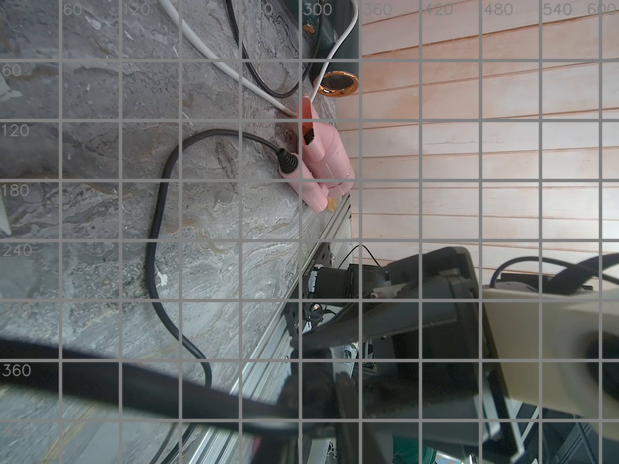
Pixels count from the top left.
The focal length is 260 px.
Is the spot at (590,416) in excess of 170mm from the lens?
Nope.
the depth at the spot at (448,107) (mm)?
543
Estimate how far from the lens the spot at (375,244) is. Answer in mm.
762
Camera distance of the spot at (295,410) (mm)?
76
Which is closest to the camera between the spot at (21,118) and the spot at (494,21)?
spot at (21,118)
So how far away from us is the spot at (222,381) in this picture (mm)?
258
